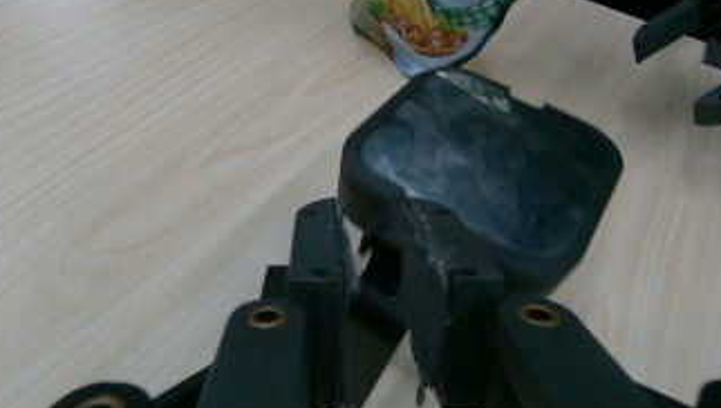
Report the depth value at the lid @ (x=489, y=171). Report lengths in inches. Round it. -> 5 in.
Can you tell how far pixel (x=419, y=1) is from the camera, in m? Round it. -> 0.29 m.
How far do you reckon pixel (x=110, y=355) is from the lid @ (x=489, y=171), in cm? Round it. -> 15 cm.
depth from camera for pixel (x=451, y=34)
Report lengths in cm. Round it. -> 30 cm.
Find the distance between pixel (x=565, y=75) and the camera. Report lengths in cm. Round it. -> 35 cm.
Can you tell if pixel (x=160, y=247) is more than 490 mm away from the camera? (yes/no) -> No.
